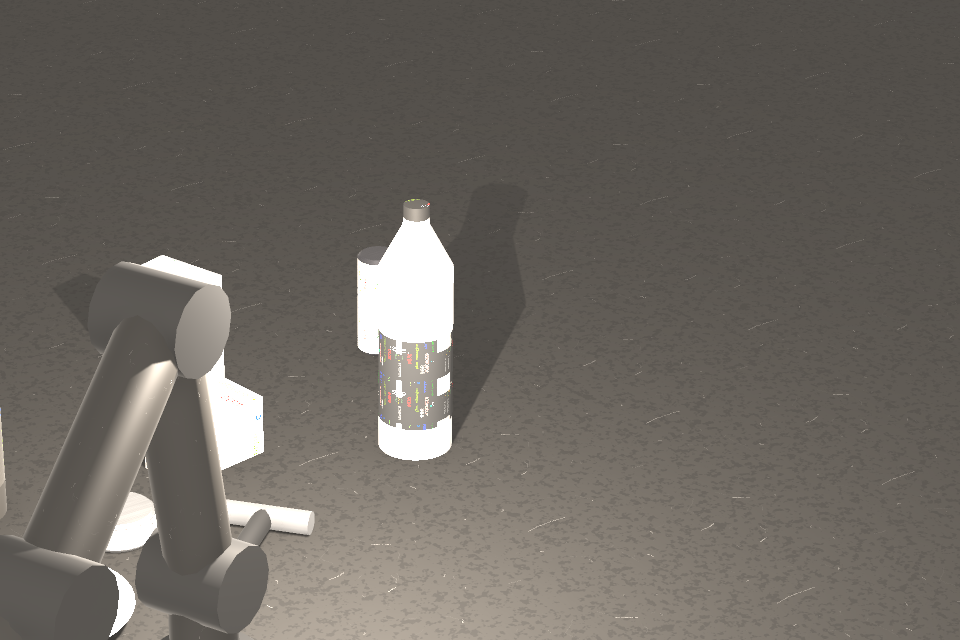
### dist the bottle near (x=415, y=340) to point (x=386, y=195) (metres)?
0.82 meters

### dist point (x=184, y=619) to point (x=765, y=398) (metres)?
0.95 meters

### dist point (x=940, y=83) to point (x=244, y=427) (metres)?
1.67 meters

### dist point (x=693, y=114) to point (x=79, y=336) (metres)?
1.19 meters

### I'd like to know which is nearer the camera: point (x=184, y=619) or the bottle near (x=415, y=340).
point (x=184, y=619)

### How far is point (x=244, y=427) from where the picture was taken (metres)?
3.17 meters

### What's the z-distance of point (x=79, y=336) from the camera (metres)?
3.48 meters

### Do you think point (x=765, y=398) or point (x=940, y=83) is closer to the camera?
point (x=765, y=398)

